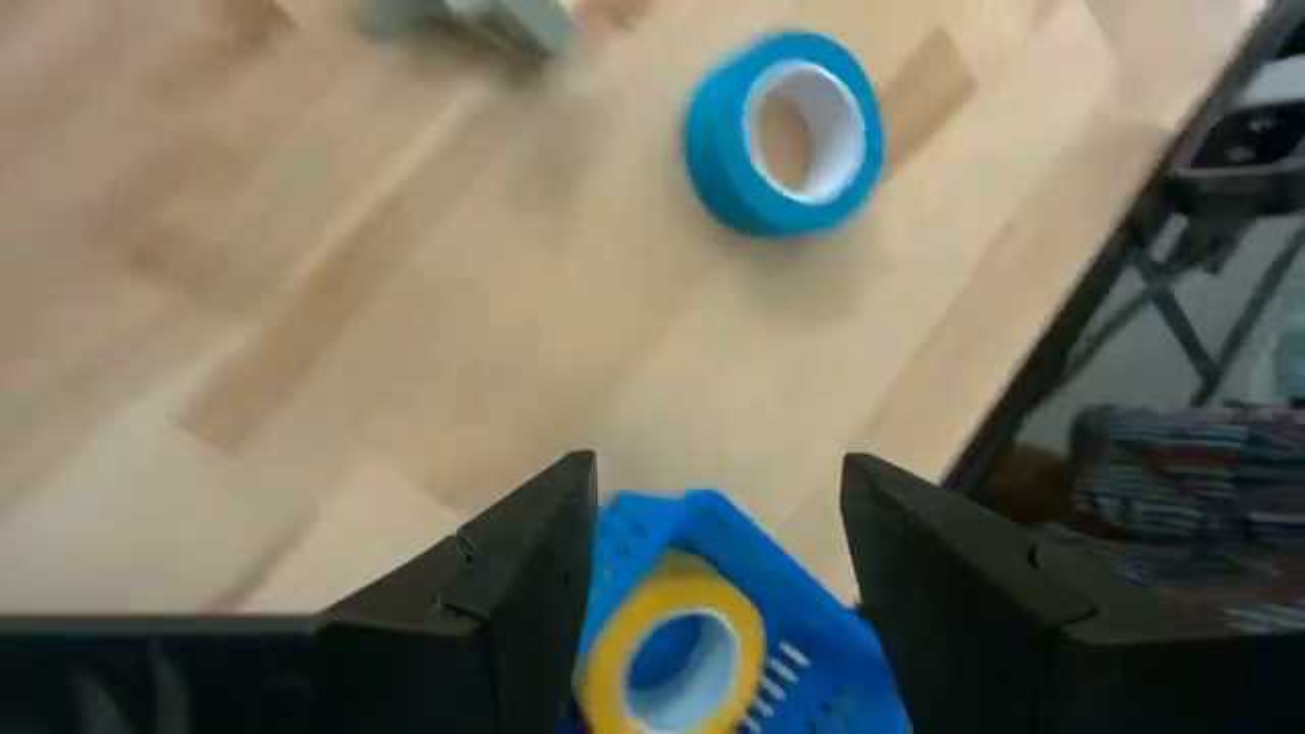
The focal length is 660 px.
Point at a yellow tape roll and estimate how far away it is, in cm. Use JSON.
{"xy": [700, 702], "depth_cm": 21.4}
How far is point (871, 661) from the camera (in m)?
0.204
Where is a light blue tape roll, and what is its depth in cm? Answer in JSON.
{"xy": [796, 64], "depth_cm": 20.2}
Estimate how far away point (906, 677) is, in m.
0.082
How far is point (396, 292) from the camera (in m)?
0.191
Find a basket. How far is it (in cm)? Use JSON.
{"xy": [826, 692], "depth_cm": 21.1}
